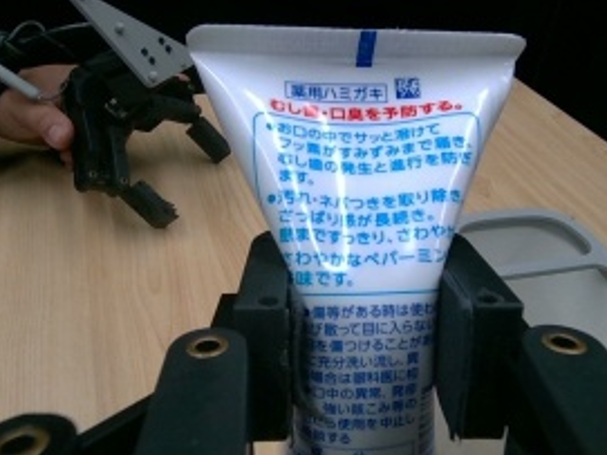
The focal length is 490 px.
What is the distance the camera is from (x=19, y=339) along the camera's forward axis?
30.3cm

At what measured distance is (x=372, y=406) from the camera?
3.24 inches

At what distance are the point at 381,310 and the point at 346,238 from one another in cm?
1.3

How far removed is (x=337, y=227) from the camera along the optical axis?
8.1 cm

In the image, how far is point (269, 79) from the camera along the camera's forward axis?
3.28 inches

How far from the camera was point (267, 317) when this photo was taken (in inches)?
2.81

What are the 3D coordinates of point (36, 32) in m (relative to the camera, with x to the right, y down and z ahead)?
(-0.189, -0.138, 0.348)

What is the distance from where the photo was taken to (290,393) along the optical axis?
0.078 metres

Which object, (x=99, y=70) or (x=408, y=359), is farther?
(x=99, y=70)

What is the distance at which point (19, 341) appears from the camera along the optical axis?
0.302 m

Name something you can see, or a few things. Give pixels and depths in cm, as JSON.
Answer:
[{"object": "toothpaste tube", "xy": [368, 187], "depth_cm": 8.2}]

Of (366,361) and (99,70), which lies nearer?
(366,361)

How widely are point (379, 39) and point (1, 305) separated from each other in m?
0.329

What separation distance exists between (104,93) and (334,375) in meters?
0.331

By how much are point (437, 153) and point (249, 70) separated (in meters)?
0.035

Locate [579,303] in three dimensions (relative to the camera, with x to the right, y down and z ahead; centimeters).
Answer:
(13.1, 3.6, 22.6)

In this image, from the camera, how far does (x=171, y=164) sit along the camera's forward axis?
441 millimetres
